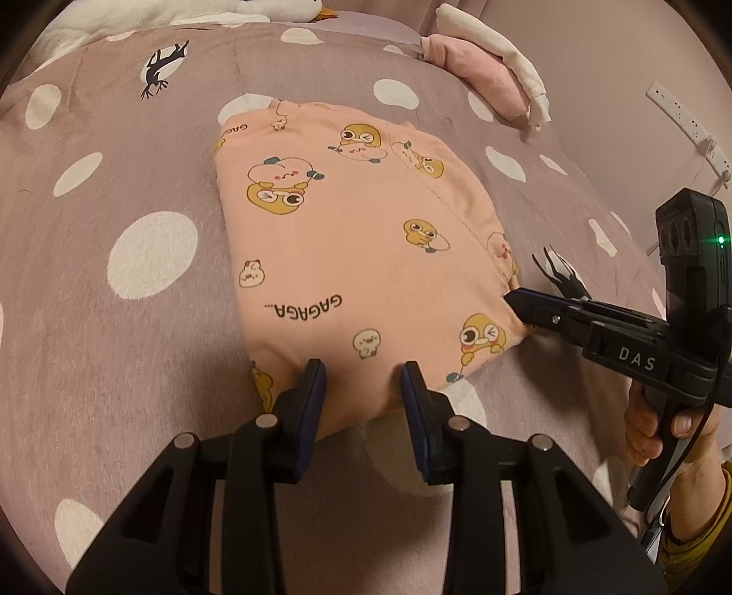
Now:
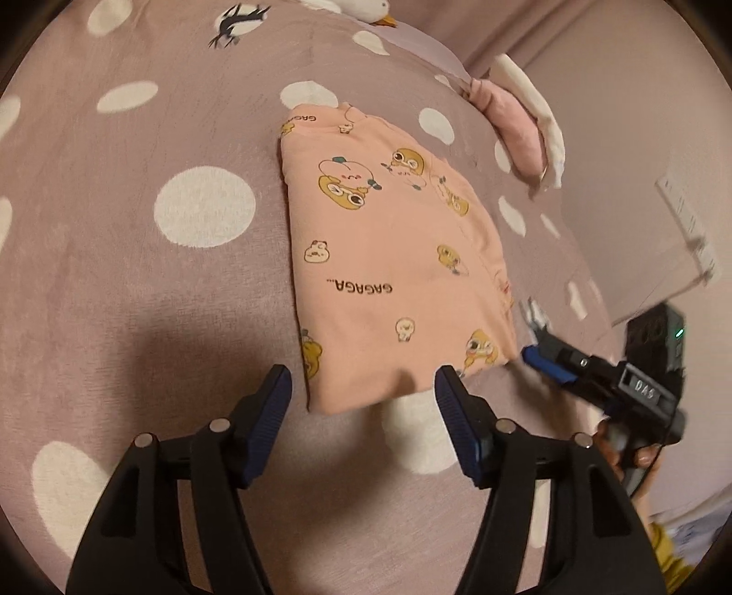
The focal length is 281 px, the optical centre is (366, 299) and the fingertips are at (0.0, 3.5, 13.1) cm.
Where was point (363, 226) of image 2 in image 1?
[304, 228]
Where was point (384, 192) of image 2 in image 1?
[329, 180]
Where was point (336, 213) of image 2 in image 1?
[270, 223]
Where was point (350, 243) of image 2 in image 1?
[289, 254]
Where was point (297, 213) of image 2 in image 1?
[230, 235]
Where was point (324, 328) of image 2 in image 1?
[267, 359]
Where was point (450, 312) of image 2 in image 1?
[430, 302]
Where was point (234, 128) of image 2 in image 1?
[172, 167]
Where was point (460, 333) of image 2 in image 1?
[448, 325]
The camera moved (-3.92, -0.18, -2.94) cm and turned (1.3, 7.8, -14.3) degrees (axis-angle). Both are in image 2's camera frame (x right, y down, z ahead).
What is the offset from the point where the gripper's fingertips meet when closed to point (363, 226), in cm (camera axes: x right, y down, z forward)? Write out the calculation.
Same point in image 1: (304, 228)
Lens distortion: small
Without the rotation = (304, 228) rotated by (-1.3, -7.8, 14.3) degrees = (283, 214)
Disparity in x = 283 - 363 = -80 px
Pixels from centre = 283 - 366 = -83 px
Depth = (focal length * move right - pixels from centre * move ahead) / disparity = (281 * (-3.92) - (-83) * (-2.94)) / (-80) = (-1101.52 - 244.02) / (-80) = -1345.54 / (-80) = 16.8 cm
Right of the camera = (x - centre x) * depth / focal length = (363 - 366) * 16.8 / 281 = -0.2 cm
Down from the camera = (y - centre y) * depth / focal length = (226 - 299) * 16.8 / 281 = -4.4 cm
Offset = (right, down, depth) - fingertips = (-0.2, -4.4, 16.8) - (0.0, 3.5, 13.1) = (-0.2, -7.9, 3.7) cm
Between the fingers? no
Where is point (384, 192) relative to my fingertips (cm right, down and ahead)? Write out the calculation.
Same point in image 1: (329, 180)
Lens distortion: small
Without the rotation = (329, 180) rotated by (-1.3, -7.8, 14.3) degrees = (321, 175)
Disparity in x = 321 - 384 = -63 px
Pixels from centre = 321 - 366 = -45 px
Depth = (focal length * move right - pixels from centre * move ahead) / disparity = (281 * (-3.92) - (-45) * (-2.94)) / (-63) = (-1101.52 - 132.3) / (-63) = -1233.82 / (-63) = 19.6 cm
Right of the camera: about 1.3 cm
Down from the camera: about -7.8 cm
Offset = (right, down, depth) - fingertips = (1.3, -7.8, 19.6) - (0.0, 3.5, 13.1) = (1.3, -11.3, 6.5) cm
Between the fingers? no
